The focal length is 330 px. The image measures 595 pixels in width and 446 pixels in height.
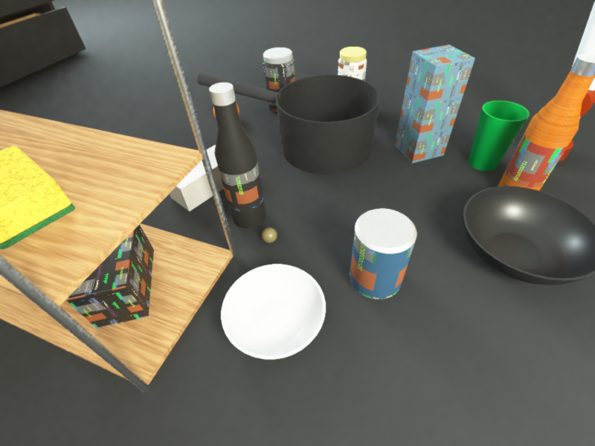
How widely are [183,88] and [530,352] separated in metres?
0.495

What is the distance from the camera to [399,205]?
0.584 m

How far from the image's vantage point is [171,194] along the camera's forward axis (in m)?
0.614

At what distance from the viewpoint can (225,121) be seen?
17.13 inches

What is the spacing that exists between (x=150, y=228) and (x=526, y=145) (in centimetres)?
62.1

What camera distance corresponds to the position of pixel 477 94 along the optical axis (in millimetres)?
851

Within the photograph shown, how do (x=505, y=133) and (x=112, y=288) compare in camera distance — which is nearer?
(x=112, y=288)

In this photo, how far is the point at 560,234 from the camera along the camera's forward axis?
1.624 feet

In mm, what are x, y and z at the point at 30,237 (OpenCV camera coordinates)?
(-245, 13, 302)

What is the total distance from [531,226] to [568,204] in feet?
0.183

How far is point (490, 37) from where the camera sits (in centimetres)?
112.4

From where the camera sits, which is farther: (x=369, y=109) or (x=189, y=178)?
(x=369, y=109)

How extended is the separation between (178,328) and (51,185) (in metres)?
0.229

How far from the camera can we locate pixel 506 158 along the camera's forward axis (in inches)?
26.05

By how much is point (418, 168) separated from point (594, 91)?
0.303m

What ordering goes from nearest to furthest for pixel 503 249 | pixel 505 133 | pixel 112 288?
pixel 112 288 → pixel 503 249 → pixel 505 133

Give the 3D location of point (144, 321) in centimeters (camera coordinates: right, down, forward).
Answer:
(-20.6, 13.3, 44.4)

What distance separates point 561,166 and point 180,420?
0.767 meters

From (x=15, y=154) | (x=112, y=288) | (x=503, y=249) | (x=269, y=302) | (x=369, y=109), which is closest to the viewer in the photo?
(x=15, y=154)

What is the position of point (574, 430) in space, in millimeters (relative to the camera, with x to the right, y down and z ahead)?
(288, 215, 343)

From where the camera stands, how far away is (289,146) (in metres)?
0.648

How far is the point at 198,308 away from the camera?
461 mm

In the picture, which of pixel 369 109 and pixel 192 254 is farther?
pixel 369 109
